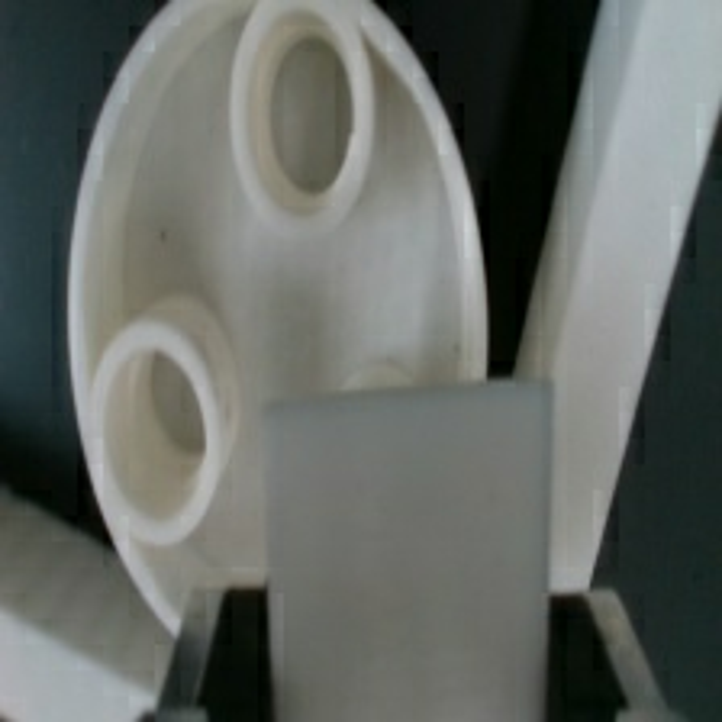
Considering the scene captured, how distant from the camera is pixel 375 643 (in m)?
0.078

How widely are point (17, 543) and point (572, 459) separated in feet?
0.568

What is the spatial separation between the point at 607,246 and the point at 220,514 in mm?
117

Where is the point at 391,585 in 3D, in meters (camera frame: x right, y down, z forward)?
(0.004, 0.020, 0.077)

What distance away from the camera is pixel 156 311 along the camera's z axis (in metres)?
0.144

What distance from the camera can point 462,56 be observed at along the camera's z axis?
13.9 centimetres

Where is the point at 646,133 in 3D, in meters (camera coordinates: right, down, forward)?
(0.061, -0.027, 0.112)

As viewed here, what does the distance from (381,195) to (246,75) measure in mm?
40

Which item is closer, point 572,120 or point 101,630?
point 572,120

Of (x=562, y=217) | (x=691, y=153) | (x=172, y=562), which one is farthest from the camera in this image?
(x=172, y=562)

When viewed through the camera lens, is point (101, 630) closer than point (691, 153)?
No

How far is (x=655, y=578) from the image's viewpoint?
0.157 metres

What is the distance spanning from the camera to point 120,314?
15.5 centimetres

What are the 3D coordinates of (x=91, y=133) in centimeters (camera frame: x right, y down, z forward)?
(-8.1, -3.7, 15.1)

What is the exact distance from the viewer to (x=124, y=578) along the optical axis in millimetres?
176

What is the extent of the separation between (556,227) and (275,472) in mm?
93

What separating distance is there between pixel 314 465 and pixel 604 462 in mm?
81

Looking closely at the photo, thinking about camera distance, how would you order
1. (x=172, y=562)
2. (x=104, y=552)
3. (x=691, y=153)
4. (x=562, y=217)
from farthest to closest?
(x=104, y=552) → (x=172, y=562) → (x=562, y=217) → (x=691, y=153)

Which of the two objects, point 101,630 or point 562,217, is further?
point 101,630

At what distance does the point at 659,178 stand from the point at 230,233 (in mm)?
111

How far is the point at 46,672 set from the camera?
0.152m

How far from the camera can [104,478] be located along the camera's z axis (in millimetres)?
144

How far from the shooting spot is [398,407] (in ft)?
0.242
